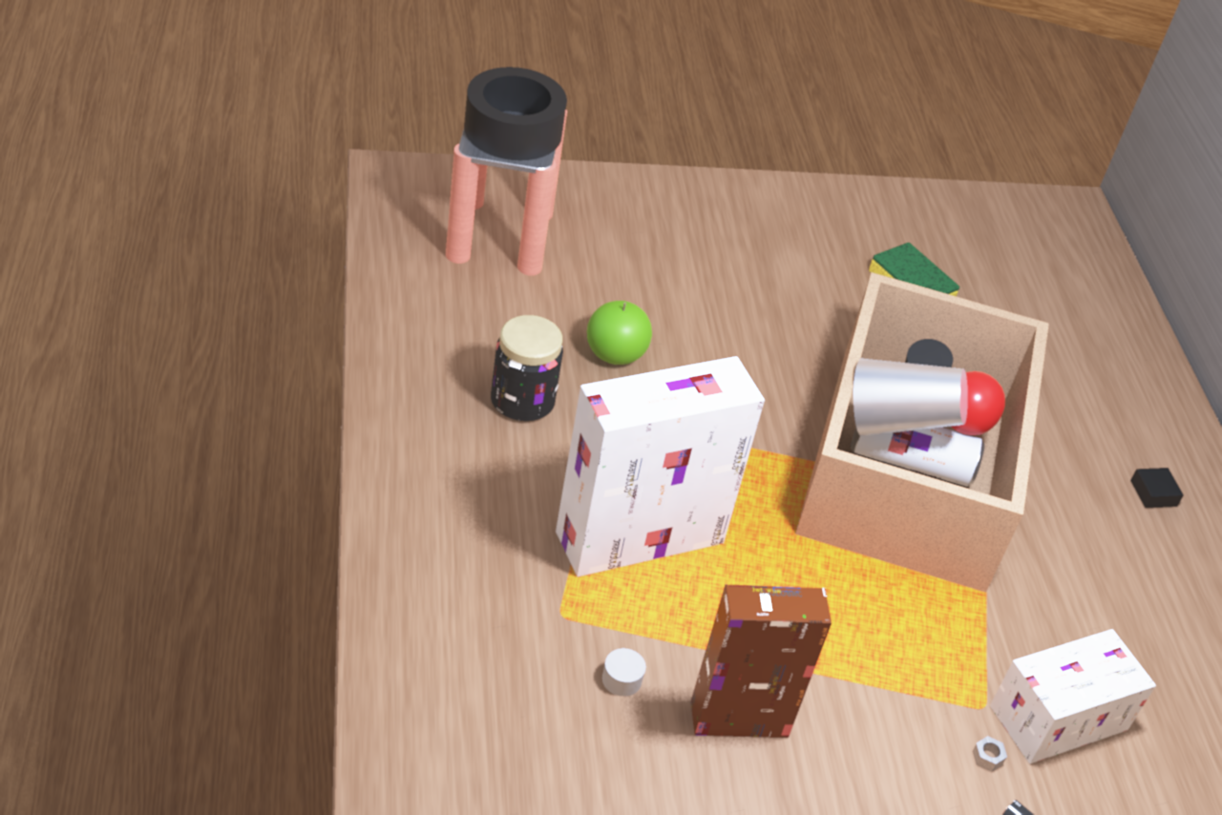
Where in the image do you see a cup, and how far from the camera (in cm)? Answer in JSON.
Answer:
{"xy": [907, 396], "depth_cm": 163.0}

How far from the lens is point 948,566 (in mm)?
1624

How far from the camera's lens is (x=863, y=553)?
5.401 ft

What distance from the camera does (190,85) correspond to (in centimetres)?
316.1

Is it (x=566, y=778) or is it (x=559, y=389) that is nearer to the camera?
(x=566, y=778)

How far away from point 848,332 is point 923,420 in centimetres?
27.8

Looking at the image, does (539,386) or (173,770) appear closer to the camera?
(539,386)

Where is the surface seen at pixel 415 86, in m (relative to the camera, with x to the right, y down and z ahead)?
(-0.395, -0.649, 3.263)

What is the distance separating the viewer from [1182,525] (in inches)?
68.54

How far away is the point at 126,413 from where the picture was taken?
2.527 m

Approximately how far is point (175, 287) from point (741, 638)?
5.486ft

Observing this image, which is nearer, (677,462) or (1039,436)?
(677,462)

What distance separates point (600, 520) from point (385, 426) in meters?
0.290

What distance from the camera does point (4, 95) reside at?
305.7cm

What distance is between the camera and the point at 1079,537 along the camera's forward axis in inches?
67.20

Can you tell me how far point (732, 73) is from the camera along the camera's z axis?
3456 millimetres

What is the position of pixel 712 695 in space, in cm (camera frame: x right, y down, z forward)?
(8.9, 25.3, 142.0)

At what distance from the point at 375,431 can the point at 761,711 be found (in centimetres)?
50.9
